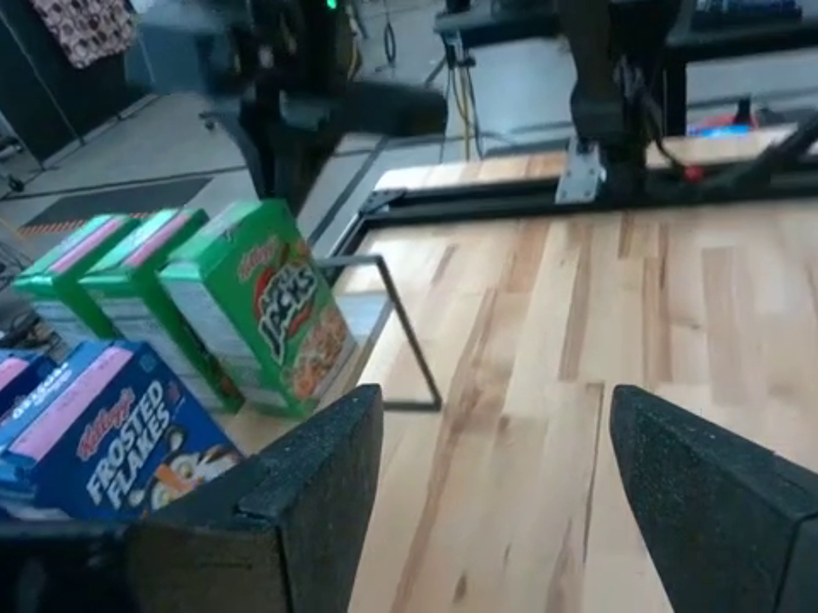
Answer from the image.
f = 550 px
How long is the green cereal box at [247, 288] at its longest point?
12.6 cm
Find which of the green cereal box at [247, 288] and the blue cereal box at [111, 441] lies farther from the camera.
the green cereal box
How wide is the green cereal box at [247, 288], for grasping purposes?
7.7 cm
